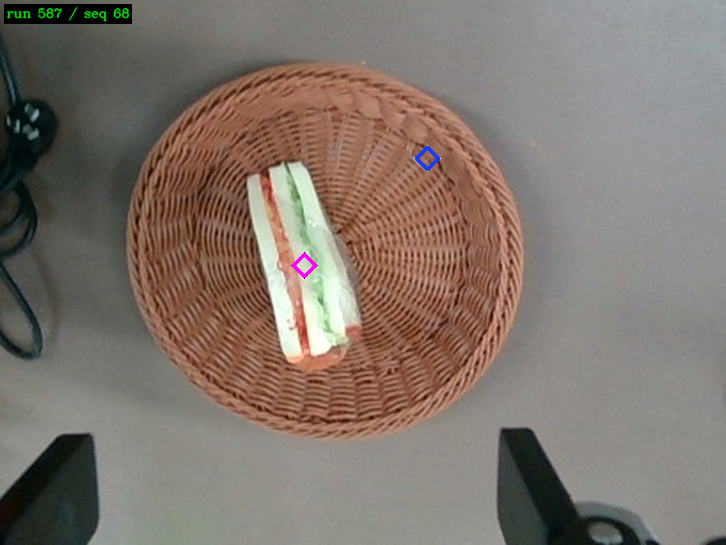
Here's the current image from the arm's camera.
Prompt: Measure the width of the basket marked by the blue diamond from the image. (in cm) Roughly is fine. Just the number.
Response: 29

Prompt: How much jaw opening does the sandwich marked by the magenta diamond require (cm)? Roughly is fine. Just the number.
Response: 6

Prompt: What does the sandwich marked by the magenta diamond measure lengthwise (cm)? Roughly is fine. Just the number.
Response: 15

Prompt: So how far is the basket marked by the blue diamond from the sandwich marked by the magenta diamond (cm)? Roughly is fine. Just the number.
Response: 13

